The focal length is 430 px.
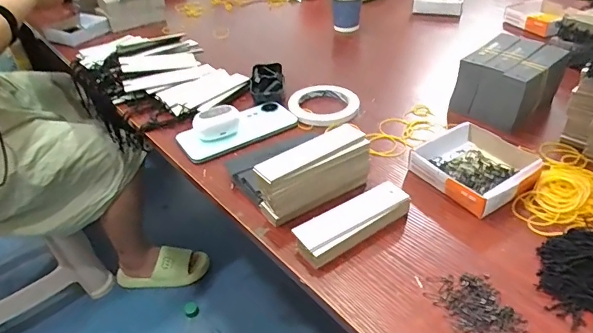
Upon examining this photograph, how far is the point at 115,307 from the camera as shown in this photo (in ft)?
4.226

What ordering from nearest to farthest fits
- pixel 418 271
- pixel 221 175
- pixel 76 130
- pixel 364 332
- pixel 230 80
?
pixel 364 332 → pixel 418 271 → pixel 221 175 → pixel 230 80 → pixel 76 130

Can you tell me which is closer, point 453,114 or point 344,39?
point 453,114

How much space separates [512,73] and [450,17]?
0.478 metres

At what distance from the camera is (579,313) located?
35.7 centimetres

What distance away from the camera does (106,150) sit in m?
0.980

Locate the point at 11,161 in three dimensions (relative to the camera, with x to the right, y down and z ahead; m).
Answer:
(-0.574, -0.010, 0.869)

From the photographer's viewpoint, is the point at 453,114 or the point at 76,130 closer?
the point at 453,114

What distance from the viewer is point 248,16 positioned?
1.004 meters

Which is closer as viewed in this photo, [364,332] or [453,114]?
[364,332]

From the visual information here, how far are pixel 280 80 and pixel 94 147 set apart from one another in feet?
1.718

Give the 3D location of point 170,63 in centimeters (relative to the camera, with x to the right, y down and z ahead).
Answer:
(-22.0, -18.0, 75.5)

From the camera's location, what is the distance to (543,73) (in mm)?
563

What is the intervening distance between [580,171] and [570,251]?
0.146 meters

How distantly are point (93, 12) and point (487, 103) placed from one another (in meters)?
0.919

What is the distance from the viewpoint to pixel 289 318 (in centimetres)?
114.8

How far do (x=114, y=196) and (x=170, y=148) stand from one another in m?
0.513

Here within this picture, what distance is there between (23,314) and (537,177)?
51.38 inches

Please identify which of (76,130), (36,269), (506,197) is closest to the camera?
(506,197)

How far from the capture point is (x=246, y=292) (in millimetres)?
1203

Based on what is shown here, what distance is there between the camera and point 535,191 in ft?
1.551

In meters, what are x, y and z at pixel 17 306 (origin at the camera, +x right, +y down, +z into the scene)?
(-0.749, 0.376, 1.159)

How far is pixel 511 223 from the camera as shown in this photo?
44.9 cm
